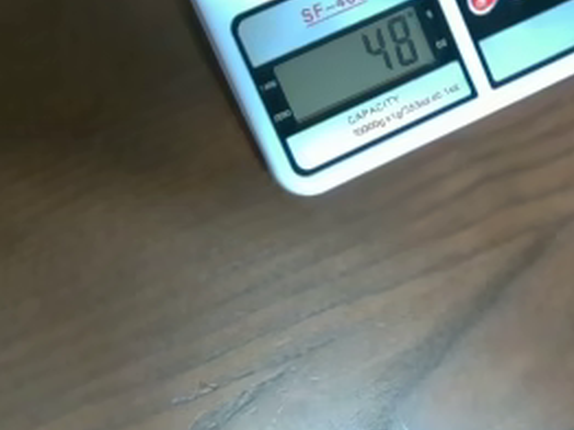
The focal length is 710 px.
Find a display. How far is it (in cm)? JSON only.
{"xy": [380, 51], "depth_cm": 23.1}
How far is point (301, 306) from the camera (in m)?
0.242
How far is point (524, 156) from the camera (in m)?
0.255
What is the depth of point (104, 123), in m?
0.238
